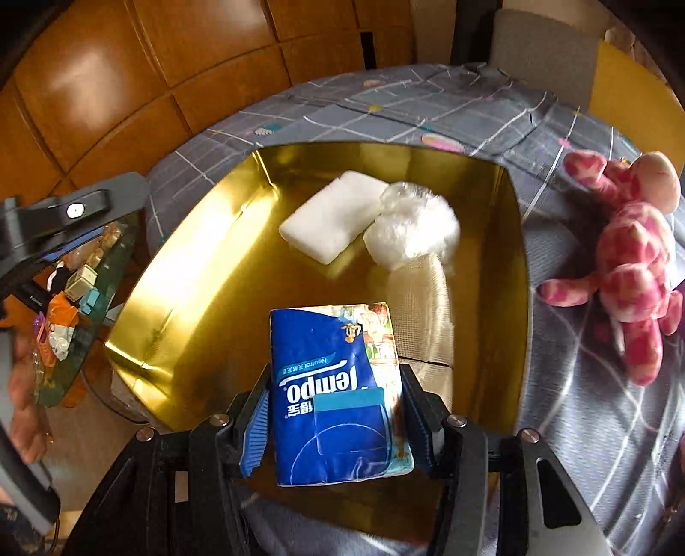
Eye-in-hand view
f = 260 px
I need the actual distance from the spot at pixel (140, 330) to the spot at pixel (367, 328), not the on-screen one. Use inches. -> 8.1 inches.
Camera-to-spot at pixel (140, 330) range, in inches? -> 7.4 inches.
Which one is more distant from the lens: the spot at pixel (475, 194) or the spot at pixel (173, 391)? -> The spot at pixel (475, 194).
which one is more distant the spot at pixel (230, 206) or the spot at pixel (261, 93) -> The spot at pixel (261, 93).
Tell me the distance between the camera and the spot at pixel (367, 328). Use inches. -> 4.2 inches.
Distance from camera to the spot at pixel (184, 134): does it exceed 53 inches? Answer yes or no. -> No.
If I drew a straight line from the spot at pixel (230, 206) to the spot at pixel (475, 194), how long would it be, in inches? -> 10.0 inches.
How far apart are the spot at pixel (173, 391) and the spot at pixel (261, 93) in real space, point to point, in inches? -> 35.1 inches.
